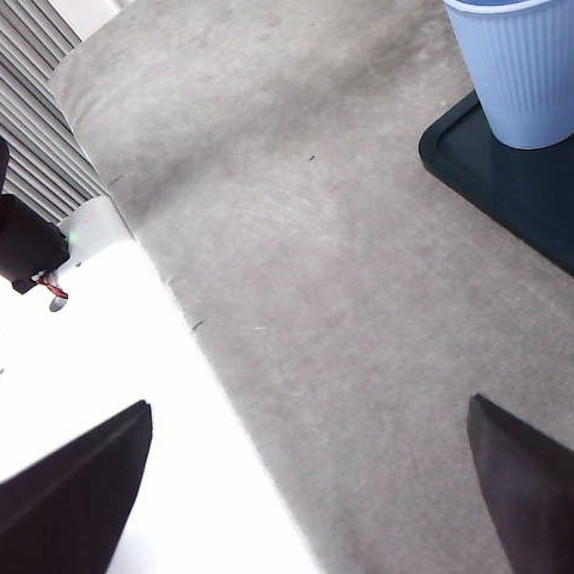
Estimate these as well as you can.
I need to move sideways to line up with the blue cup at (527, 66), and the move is 11.1 cm to the right.
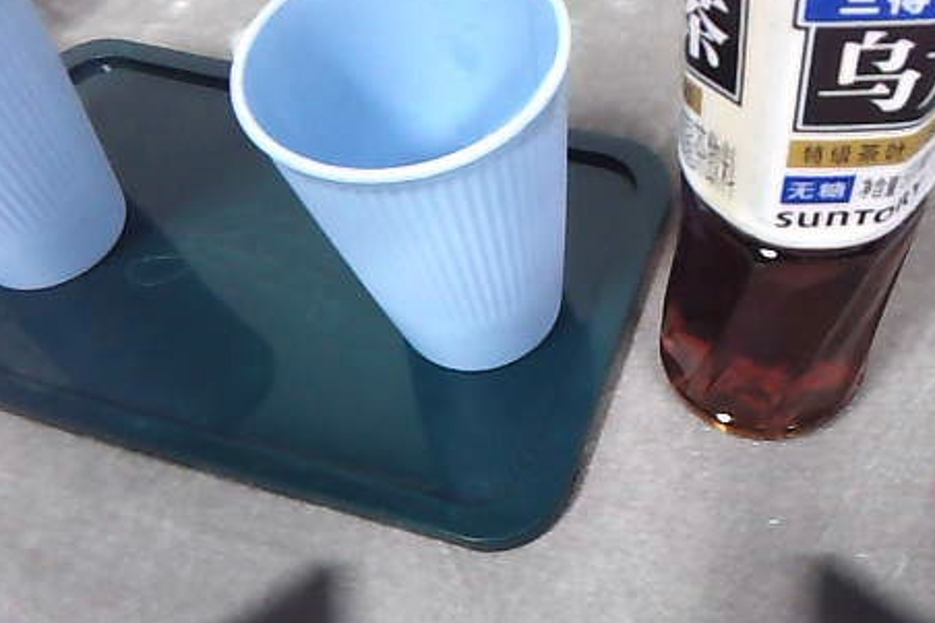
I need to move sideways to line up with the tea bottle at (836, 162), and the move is 5.2 cm to the right.
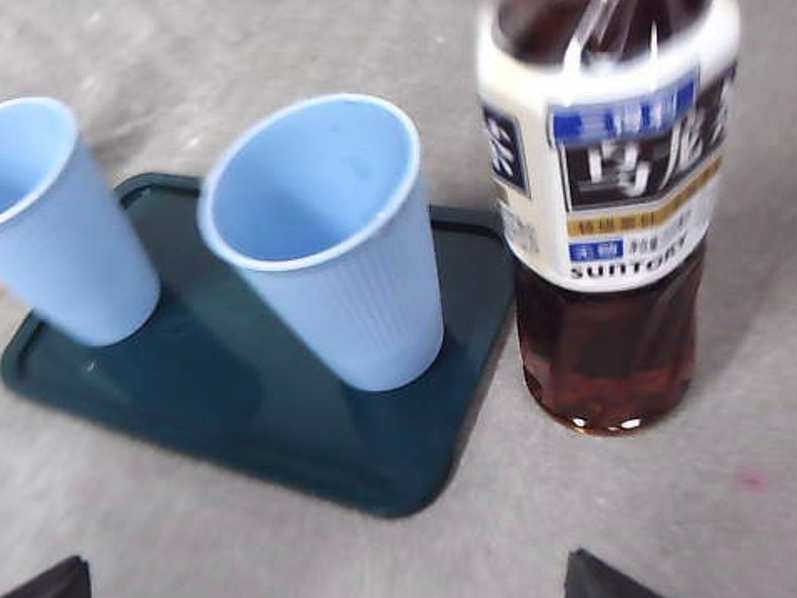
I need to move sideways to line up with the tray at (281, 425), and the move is 2.2 cm to the left.
